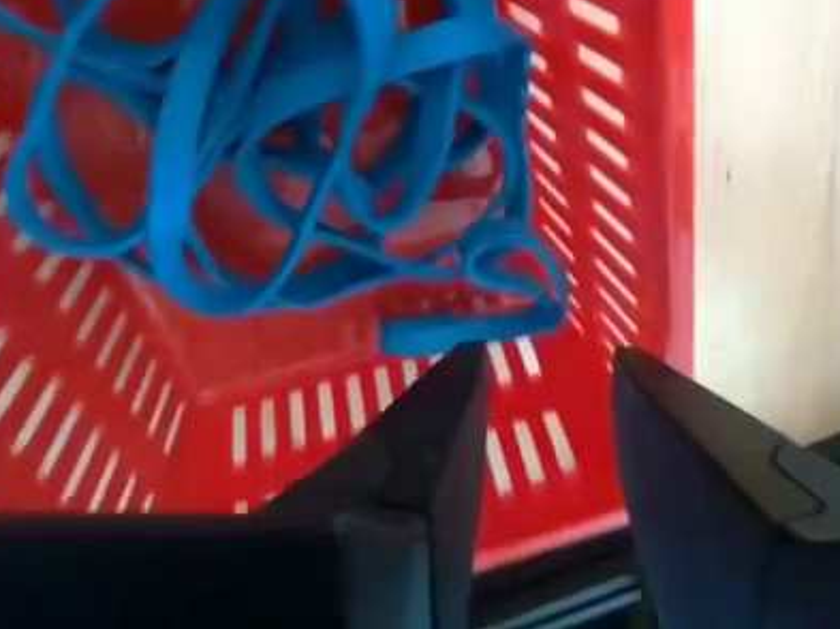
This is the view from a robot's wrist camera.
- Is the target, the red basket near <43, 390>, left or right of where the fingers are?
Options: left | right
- left
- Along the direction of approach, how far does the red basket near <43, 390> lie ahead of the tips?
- 1.1 cm
